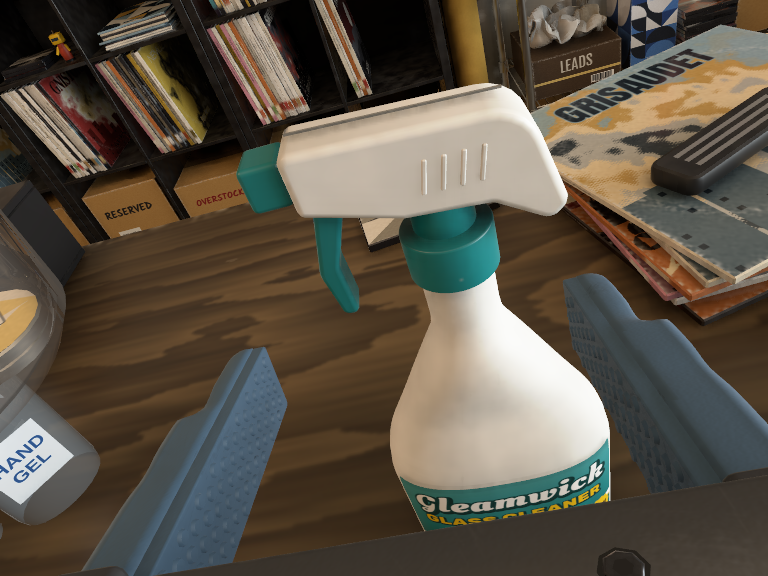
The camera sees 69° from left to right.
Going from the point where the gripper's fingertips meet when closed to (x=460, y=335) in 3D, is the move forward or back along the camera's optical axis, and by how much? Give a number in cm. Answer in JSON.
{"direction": "forward", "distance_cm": 5.7}

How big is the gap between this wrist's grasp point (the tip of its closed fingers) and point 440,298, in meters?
0.050

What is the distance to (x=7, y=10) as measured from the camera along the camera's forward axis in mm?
1811

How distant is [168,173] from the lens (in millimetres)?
1949

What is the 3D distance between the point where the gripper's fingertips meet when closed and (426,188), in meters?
0.049

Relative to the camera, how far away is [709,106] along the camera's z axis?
1.751 feet

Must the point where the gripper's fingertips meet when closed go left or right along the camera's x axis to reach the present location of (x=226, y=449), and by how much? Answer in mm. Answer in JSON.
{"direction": "left", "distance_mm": 42}

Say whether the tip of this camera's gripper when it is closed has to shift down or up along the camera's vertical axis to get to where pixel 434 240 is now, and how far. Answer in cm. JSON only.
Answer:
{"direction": "up", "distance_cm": 3.1}

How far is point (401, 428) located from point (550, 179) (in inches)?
5.38

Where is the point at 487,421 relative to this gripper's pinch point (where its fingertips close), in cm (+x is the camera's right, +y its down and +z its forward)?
(3.4, 4.0, 8.1)

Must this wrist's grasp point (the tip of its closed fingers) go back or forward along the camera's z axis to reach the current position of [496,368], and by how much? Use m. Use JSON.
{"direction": "forward", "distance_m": 0.063}

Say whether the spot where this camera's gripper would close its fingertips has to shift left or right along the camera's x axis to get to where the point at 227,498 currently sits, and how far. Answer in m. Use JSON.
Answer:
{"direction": "left", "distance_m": 0.041}

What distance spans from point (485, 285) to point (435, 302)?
19 millimetres

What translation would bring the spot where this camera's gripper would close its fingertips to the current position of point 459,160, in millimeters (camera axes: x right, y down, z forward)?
(13, -53, 11)

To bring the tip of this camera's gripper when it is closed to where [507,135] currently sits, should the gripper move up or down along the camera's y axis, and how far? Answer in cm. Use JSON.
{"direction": "up", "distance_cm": 5.9}

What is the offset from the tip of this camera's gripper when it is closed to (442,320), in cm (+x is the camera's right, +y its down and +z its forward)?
(1.3, -0.3, 5.7)

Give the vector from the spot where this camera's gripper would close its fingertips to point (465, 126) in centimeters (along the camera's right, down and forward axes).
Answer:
(1.4, -6.1, 0.5)

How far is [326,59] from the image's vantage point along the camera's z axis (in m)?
2.007

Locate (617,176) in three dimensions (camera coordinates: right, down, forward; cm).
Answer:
(20.6, -9.8, 49.1)

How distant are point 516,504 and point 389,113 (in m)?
0.191
